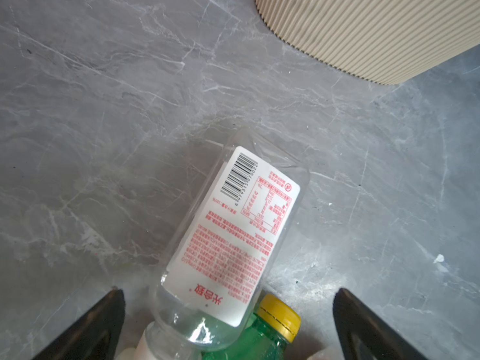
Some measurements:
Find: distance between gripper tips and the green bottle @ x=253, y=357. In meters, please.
0.073 meters
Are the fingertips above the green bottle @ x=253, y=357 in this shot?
yes
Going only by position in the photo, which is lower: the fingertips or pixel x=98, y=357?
pixel x=98, y=357
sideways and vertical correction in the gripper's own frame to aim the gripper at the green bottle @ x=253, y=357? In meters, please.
right by 0.016 meters, then down by 0.069 meters
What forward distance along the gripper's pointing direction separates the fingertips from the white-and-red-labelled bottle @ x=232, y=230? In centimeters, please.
4.4 centimeters
